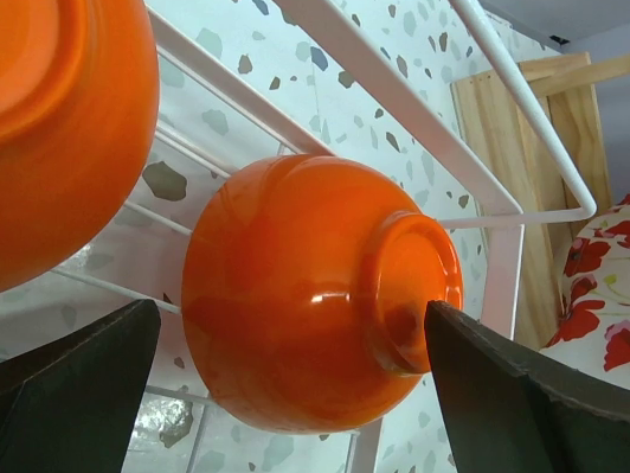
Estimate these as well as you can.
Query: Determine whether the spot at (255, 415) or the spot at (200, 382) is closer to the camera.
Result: spot at (255, 415)
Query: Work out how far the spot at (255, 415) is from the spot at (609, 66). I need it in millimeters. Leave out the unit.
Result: 412
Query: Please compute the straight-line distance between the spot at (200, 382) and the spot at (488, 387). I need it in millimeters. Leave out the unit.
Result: 146
